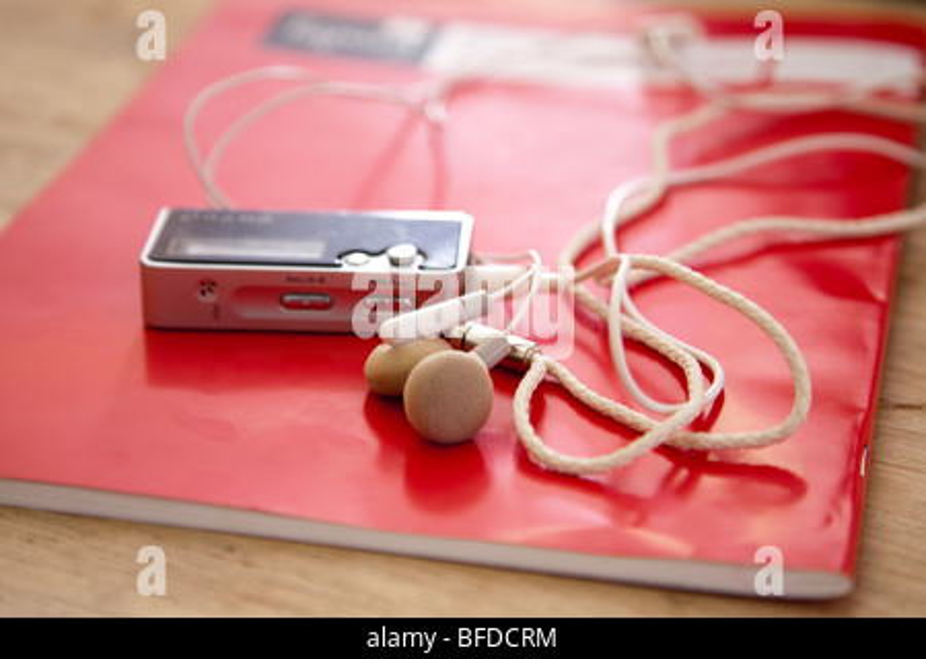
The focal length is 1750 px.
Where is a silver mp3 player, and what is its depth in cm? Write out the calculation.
Location: (299, 266)
Edge pixels: (143, 274), (468, 254)
Size in pixels = √((468 − 143)² + (274 − 254)²) = 326 px
Physical size ≈ 7.1 cm
Distance = focal length × physical size ÷ size in pixels = 1750 × 7.1 ÷ 326 = 38.1 cm
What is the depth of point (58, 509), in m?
0.344
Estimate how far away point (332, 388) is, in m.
0.369
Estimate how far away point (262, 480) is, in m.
0.343
